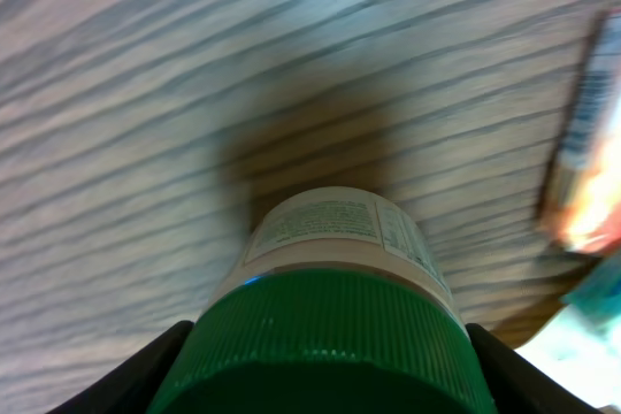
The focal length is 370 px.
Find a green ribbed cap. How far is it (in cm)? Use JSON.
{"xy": [322, 339], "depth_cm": 5.9}
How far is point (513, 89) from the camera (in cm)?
12.3
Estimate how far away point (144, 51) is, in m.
0.115
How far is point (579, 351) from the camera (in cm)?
14.8
